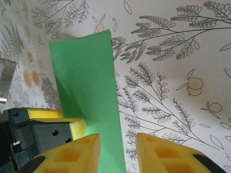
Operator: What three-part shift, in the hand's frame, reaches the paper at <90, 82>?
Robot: 3.1 centimetres to the left / 0.5 centimetres up / 8.4 centimetres forward
